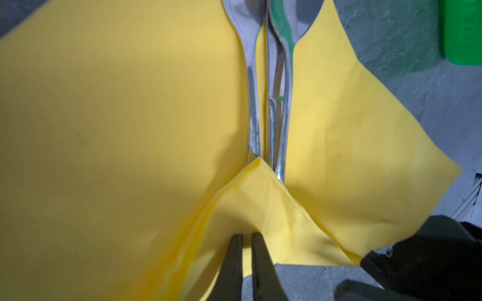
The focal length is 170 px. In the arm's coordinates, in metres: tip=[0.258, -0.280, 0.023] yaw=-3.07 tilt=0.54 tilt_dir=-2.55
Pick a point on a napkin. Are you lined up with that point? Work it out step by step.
Napkin: at (129, 188)
Going straight down, the gripper lands at: (235, 234)
Error right in the picture ≈ -0.049 m
Error up in the picture ≈ 0.039 m
Picture right, in the arm's axes = (cos(yaw), sin(yaw)) = (cos(-3.07), sin(-3.07)) = (-0.997, -0.072)
Picture up, in the arm's axes = (-sin(yaw), cos(yaw)) = (0.072, -0.997)
Move = error right × picture right + error up × picture up = -0.049 × (-0.997, -0.072) + 0.039 × (0.072, -0.997) = (0.052, -0.035) m
New position = tip + move = (0.258, -0.280) + (0.052, -0.035) = (0.310, -0.315) m
Length of the move = √(0.052² + (-0.035)²) = 0.063 m
Lined up (within 0.02 m)? 0.063 ≥ 0.02, so no
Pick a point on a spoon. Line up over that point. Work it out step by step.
Spoon: at (293, 15)
Going straight down, the gripper lands at: (235, 234)
Error right in the picture ≈ 0.029 m
Error up in the picture ≈ 0.112 m
Picture right, in the arm's axes = (cos(yaw), sin(yaw)) = (cos(-3.07), sin(-3.07)) = (-0.997, -0.072)
Picture up, in the arm's axes = (-sin(yaw), cos(yaw)) = (0.072, -0.997)
Move = error right × picture right + error up × picture up = 0.029 × (-0.997, -0.072) + 0.112 × (0.072, -0.997) = (-0.021, -0.114) m
New position = tip + move = (0.258, -0.280) + (-0.021, -0.114) = (0.237, -0.394) m
Length of the move = √((-0.021)² + (-0.114)²) = 0.116 m
Already lined up (within 0.02 m)? 0.116 ≥ 0.02, so no
